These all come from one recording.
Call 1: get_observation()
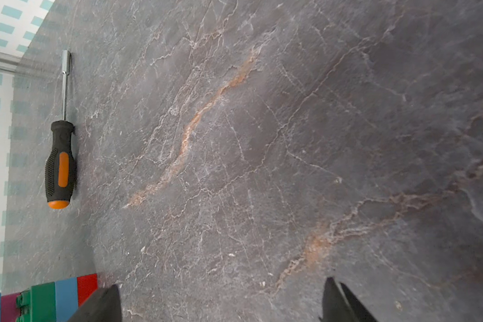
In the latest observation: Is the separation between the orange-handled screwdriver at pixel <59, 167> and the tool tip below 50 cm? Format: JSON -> {"estimate": true}
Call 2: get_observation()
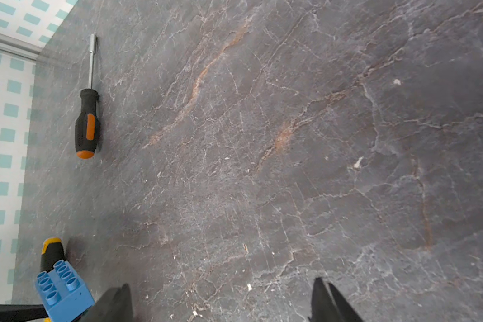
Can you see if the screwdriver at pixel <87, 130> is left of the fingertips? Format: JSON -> {"estimate": true}
